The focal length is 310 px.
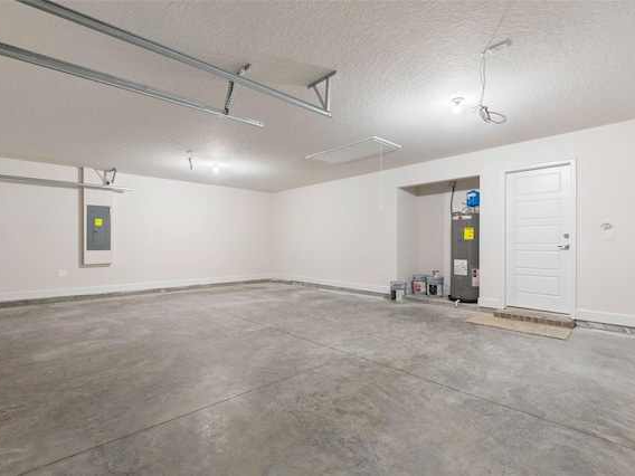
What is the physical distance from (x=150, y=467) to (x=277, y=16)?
286 centimetres

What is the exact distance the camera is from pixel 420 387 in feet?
8.17

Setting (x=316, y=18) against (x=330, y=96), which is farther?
(x=330, y=96)

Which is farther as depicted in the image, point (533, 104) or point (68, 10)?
point (533, 104)

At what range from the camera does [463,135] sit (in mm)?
4583

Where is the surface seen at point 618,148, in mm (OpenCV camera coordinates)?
(3911, -1169, 3992)

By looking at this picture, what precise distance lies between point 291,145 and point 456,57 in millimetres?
2962

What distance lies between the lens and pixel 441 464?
163cm

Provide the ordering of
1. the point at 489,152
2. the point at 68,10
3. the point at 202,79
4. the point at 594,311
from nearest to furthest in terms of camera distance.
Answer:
the point at 68,10 < the point at 202,79 < the point at 594,311 < the point at 489,152

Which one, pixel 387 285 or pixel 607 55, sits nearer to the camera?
pixel 607 55

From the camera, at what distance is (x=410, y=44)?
2.47 metres

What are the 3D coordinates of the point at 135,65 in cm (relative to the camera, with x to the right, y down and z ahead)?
(-161, -153, 280)

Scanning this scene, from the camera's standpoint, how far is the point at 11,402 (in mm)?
2342

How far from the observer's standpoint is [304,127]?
4.33 meters

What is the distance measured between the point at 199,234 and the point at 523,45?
25.3 feet

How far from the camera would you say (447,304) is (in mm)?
5596

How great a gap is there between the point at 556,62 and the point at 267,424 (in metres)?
3.70

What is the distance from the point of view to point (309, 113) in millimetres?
3828

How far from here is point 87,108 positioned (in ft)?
12.3

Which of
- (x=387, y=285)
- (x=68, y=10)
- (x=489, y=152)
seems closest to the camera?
(x=68, y=10)

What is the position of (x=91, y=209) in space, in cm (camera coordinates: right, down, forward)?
(-473, -60, 663)

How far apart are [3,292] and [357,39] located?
7347mm

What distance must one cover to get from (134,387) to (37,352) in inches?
67.6
